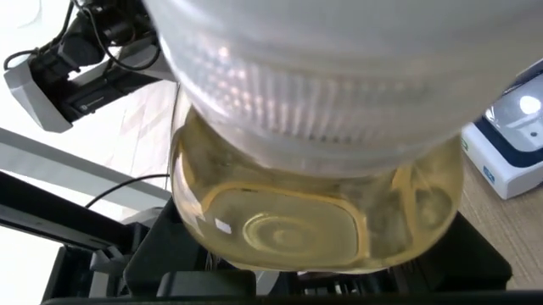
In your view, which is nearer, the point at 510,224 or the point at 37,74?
the point at 510,224

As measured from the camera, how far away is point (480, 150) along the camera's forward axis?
27.8cm

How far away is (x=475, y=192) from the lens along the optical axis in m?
0.308

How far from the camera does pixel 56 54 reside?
0.407m

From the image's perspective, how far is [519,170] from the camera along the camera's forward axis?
24.8 cm

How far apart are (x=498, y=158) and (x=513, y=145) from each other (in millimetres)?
17

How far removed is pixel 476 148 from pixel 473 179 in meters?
0.052

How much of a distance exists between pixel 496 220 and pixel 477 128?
0.324 ft

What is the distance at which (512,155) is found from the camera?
10.14 inches

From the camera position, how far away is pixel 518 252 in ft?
0.875

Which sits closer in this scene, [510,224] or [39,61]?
[510,224]

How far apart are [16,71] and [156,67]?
0.211 meters

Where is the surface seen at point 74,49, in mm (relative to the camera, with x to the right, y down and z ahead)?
(-285, -147, 397)

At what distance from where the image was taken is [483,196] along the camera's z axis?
0.993 feet

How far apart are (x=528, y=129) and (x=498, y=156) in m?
0.035

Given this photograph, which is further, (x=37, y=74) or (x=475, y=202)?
(x=37, y=74)

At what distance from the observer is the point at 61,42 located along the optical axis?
1.306 ft

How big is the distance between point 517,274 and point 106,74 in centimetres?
56.9

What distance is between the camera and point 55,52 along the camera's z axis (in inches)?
16.03

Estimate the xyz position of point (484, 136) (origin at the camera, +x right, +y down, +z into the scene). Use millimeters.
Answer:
(216, -14, 279)

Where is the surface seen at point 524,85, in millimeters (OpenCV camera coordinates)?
(249, -64, 271)
